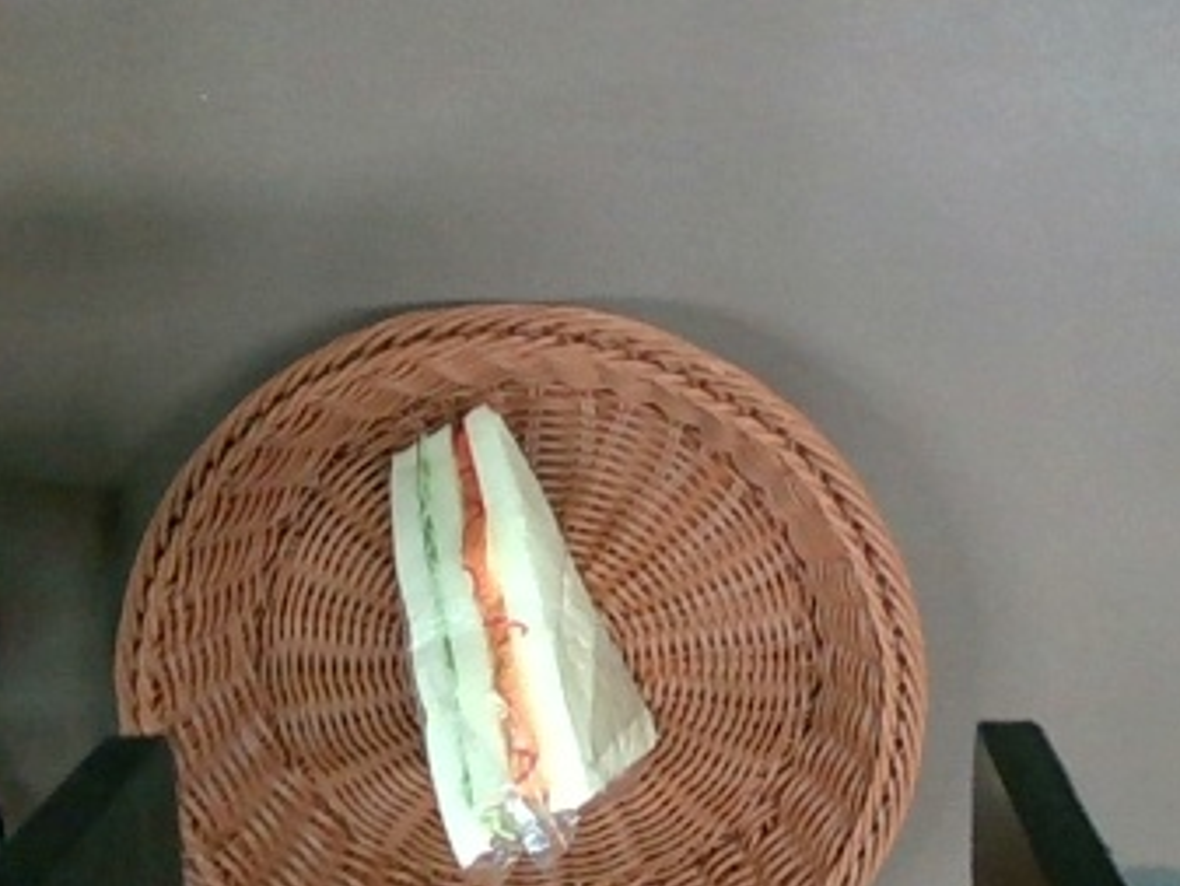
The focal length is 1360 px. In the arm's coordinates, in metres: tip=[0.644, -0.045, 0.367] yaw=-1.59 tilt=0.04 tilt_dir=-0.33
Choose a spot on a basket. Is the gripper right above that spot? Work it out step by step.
Basket: at (789, 593)
Spot straight below the gripper: (714, 311)
Error right in the image ≈ 0.027 m
Error up in the image ≈ -0.108 m
Image right, in the arm's axes = (cos(yaw), sin(yaw)) = (cos(-1.59), sin(-1.59)) = (-0.019, -1.000)
Image up, in the arm's axes = (-sin(yaw), cos(yaw)) = (1.000, -0.019)
Move = error right * image right + error up * image up = 0.027 * (-0.019, -1.000) + (-0.108) * (1.000, -0.019) = (-0.109, -0.025) m
Goal = tip + move = (0.644, -0.045) + (-0.109, -0.025) = (0.535, -0.070) m
Length of the move = sqrt((-0.109)^2 + (-0.025)^2) = 0.112 m
Lined up (within 0.02 m)? 0.112 >= 0.02, so no
